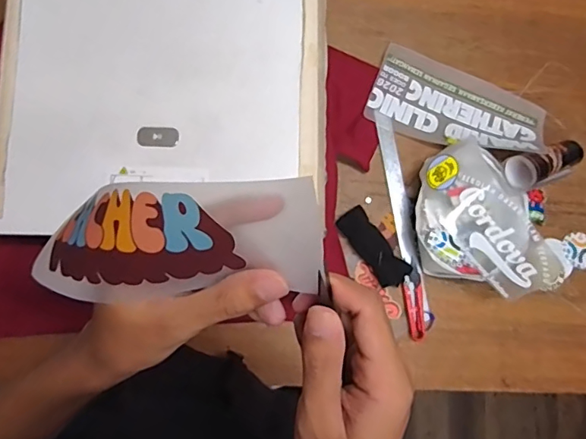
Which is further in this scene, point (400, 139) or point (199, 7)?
point (400, 139)

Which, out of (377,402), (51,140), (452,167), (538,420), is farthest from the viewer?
(538,420)

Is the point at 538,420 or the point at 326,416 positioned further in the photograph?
the point at 538,420

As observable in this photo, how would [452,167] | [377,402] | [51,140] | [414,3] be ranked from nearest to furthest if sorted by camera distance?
[377,402] < [51,140] < [452,167] < [414,3]

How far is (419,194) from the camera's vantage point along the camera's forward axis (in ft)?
2.442

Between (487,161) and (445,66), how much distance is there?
0.174 meters

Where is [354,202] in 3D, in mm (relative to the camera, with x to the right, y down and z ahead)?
(93, -30, 762)

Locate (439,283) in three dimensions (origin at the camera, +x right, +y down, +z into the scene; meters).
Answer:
(0.221, 0.093, 0.772)

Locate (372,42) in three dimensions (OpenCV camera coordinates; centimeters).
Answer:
(13.0, -29.7, 80.2)

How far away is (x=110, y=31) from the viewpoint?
1.902 ft

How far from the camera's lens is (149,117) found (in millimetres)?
572

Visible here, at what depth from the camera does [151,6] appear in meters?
0.592

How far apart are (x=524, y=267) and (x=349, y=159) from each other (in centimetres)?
29.3

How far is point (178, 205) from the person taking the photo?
0.728ft

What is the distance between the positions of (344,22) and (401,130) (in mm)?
205

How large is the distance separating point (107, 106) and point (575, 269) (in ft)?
2.409

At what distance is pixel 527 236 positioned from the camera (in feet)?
2.449

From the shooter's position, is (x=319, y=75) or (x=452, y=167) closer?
(x=319, y=75)

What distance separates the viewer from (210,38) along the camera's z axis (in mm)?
590

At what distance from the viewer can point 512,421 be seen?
1.567 m

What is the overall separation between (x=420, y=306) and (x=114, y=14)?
0.594 meters

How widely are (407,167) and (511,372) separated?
0.344m

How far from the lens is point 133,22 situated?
0.588m
